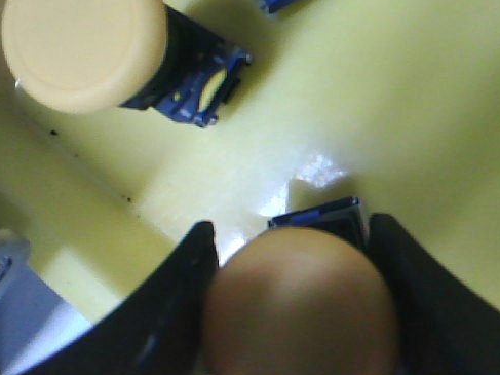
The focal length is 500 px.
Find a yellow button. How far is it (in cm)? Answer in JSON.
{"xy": [84, 17], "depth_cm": 11.1}
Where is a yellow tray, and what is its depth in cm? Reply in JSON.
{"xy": [440, 87], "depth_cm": 17.0}
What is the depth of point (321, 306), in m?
0.086
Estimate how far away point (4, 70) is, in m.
0.195
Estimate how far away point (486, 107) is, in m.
0.167
